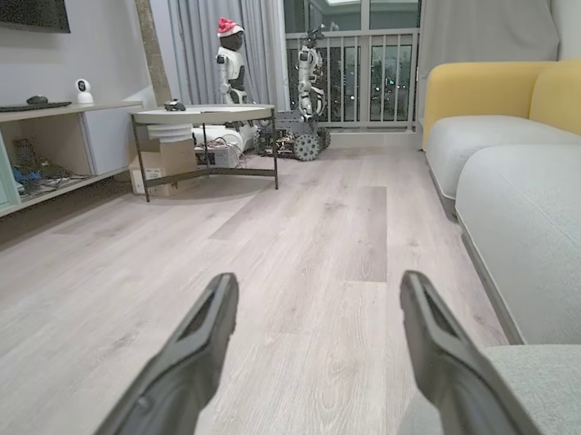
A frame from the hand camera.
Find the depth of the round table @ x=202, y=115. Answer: Roughly 7.2 ft
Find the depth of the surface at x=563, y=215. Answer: Roughly 2.5 ft
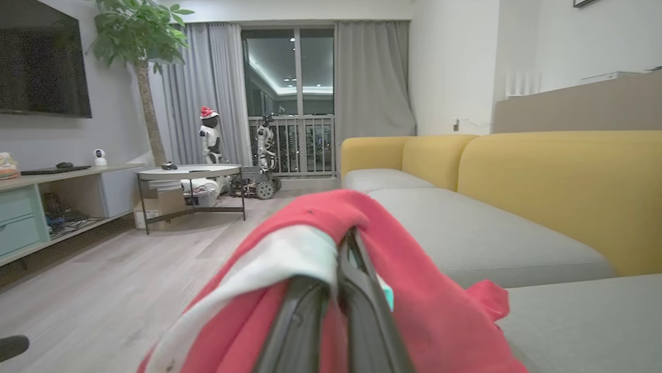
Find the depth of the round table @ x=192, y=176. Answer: Roughly 7.4 ft
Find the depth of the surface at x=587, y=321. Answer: Roughly 1.6 ft
